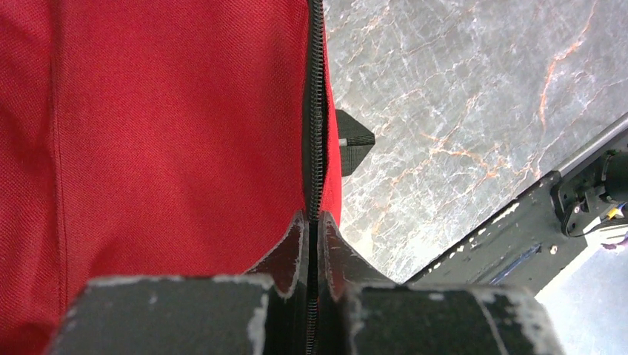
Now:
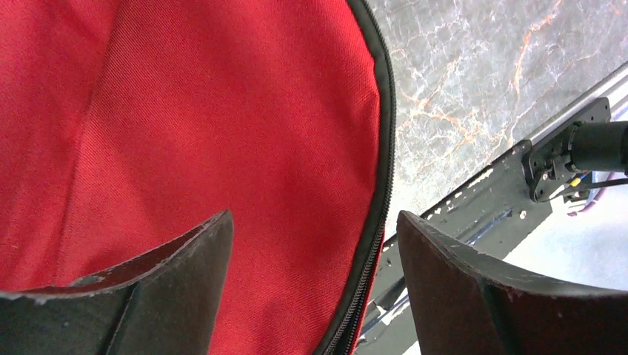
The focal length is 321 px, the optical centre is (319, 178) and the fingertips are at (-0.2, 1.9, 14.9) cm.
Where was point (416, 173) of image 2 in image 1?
[437, 211]
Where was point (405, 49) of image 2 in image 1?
[422, 88]
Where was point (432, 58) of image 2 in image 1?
[450, 96]
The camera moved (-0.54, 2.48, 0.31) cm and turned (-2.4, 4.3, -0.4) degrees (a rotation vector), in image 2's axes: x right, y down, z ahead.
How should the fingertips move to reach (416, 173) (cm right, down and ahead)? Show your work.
Match in image 1: (437, 211)
Lens distortion: small
Without the rotation = (437, 211) rotated by (2.4, -4.3, 0.4) degrees = (410, 198)
Disparity in y = 198 − 173 = 25 px
Pixels from centre = 198 − 178 = 20 px
Depth = (focal length × move down − pixels from centre × move ahead) / disparity = (321 × 2.48 − 20 × 0.31) / 25 = (796.08 − 6.2) / 25 = 789.88 / 25 = 31.6 cm
Right of the camera = (x − centre x) × depth / focal length = (416 − 319) × 31.6 / 321 = 9.5 cm
Down from the camera = (y − centre y) × depth / focal length = (173 − 178) × 31.6 / 321 = -0.5 cm
Offset = (right, down, depth) − fingertips = (9.5, -0.5, 31.6) − (-0.2, 1.9, 14.9) = (9.7, -2.4, 16.7) cm
If I closed now, would that point be between the fingertips? no
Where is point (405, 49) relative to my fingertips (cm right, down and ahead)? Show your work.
Match in image 1: (422, 88)
Lens distortion: small
Without the rotation = (422, 88) rotated by (2.4, -4.3, 0.4) degrees = (398, 76)
Disparity in y = 76 − 49 = 27 px
Pixels from centre = 76 − 178 = -102 px
Depth = (focal length × move down − pixels from centre × move ahead) / disparity = (321 × 2.48 − (-102) × 0.31) / 27 = (796.08 − (-31.62)) / 27 = 827.7 / 27 = 30.7 cm
Right of the camera ≈ 8.3 cm
Down from the camera ≈ -12.5 cm
Offset = (right, down, depth) − fingertips = (8.3, -12.5, 30.7) − (-0.2, 1.9, 14.9) = (8.5, -14.4, 15.8) cm
If I closed now, would that point be between the fingertips? no
